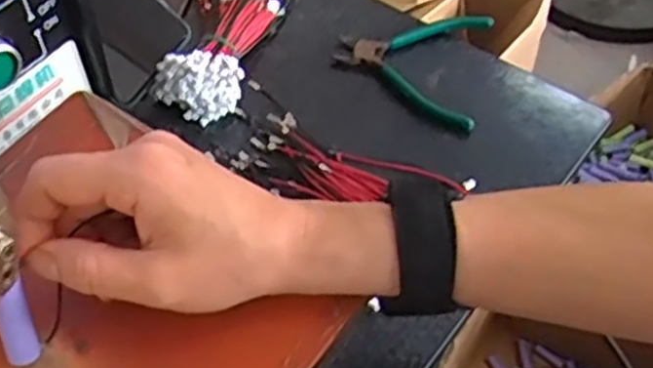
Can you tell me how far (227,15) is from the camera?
1.973 feet

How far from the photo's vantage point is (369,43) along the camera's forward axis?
24.11 inches

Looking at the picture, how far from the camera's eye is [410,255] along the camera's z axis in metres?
0.315

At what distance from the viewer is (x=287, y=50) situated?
2.059 ft

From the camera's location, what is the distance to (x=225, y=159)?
0.548 metres

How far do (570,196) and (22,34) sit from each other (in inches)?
11.91

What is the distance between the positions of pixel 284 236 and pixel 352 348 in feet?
0.565

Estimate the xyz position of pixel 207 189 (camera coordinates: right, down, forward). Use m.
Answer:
(-0.047, 0.003, 0.302)

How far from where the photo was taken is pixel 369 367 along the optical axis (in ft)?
1.493

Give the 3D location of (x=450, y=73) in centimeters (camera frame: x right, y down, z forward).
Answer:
(9.7, -8.5, 61.0)

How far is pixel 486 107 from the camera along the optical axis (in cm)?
58.1

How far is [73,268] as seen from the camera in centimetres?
30.1

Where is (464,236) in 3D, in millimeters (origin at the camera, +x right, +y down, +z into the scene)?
(57, 22, 320)

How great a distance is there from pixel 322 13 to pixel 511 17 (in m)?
0.591

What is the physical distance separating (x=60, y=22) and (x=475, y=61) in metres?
0.318

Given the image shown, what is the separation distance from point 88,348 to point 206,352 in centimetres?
5.3

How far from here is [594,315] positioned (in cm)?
33.3

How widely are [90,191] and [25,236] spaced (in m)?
0.036
